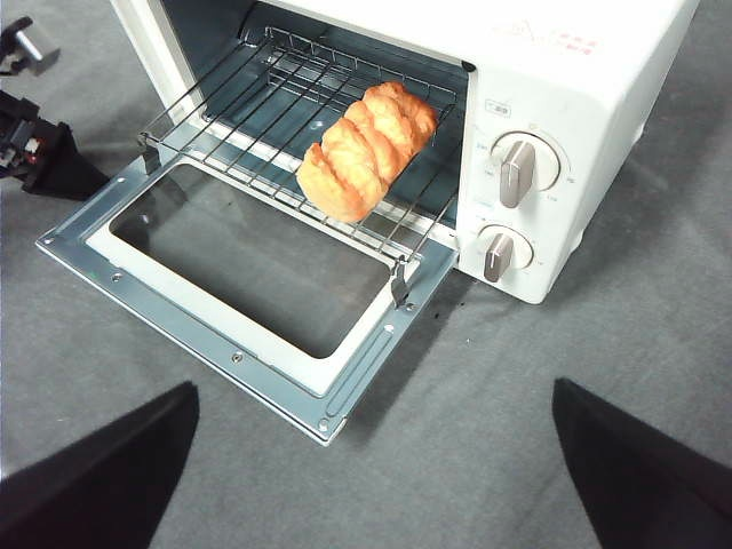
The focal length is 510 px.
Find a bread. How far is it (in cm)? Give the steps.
Position in the image: (347, 174)
Edge pixels: (315, 205), (416, 97)
Apparent size = sqrt((416 - 315)**2 + (205 - 97)**2) = 148 px
Actual size ~ 10.0 cm
Distance = focal length * actual size / apparent size = 510 * 10.0 / 148 = 34.5 cm
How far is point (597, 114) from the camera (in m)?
0.226
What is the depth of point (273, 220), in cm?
46.5
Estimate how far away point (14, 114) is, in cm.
41.9
